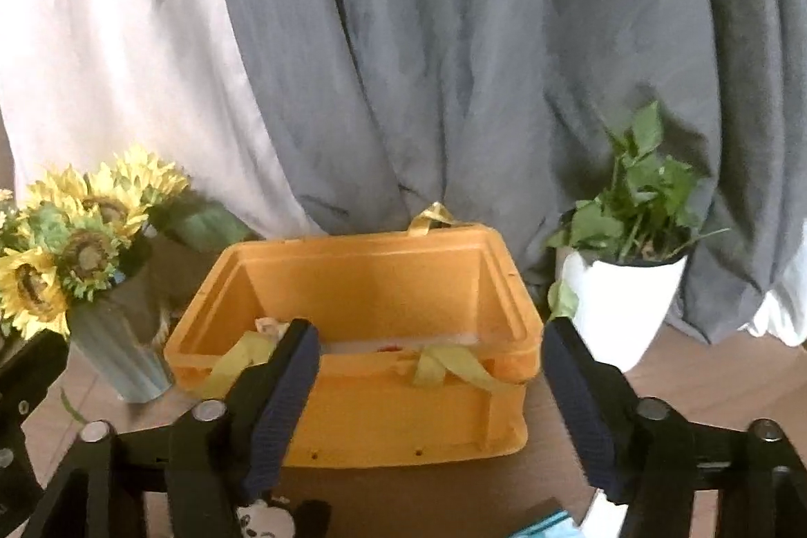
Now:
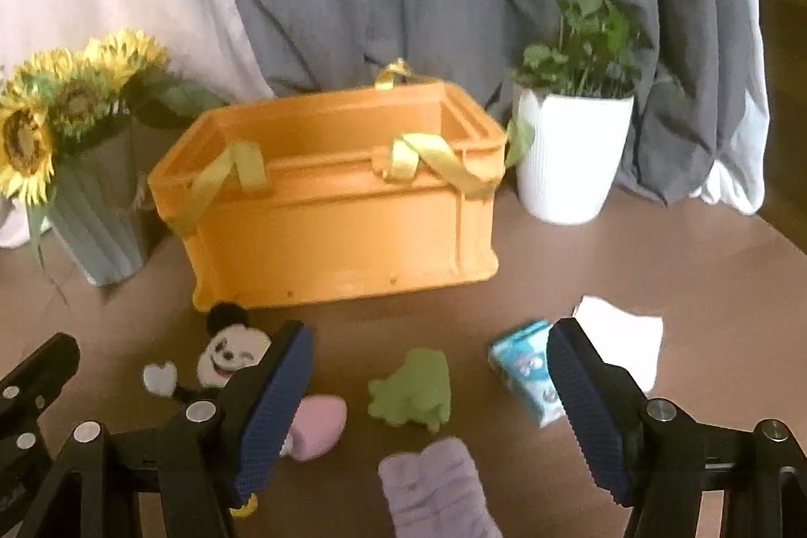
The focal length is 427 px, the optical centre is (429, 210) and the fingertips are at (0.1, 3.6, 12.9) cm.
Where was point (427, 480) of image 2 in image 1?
out of view
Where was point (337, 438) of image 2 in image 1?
out of view
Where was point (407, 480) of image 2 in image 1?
out of view
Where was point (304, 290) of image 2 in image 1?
[329, 454]
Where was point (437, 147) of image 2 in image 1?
[464, 360]
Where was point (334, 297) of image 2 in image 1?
[360, 464]
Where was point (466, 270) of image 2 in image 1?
[493, 446]
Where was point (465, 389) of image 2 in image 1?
out of view
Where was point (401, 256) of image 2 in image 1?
[428, 434]
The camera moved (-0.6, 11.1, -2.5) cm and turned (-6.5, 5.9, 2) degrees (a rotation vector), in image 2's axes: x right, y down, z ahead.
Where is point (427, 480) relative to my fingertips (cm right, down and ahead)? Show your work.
In image 1: out of view, so can't triangulate
Depth by eye ≈ 19.5 cm
Right of the camera ≈ -0.1 cm
Down from the camera ≈ 14.4 cm
From the fingertips = (right, down, depth) - fingertips = (-0.1, 14.4, 19.5) - (0.1, 3.6, 12.9) = (-0.2, 10.8, 6.6) cm
Between the fingers? no
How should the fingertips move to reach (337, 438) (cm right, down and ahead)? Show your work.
In image 1: out of view, so can't triangulate
Depth by eye ≈ 24.3 cm
Right of the camera ≈ -5.9 cm
Down from the camera ≈ 14.7 cm
From the fingertips = (right, down, depth) - fingertips = (-5.9, 14.7, 24.3) - (0.1, 3.6, 12.9) = (-6.0, 11.1, 11.4) cm
Between the fingers? no
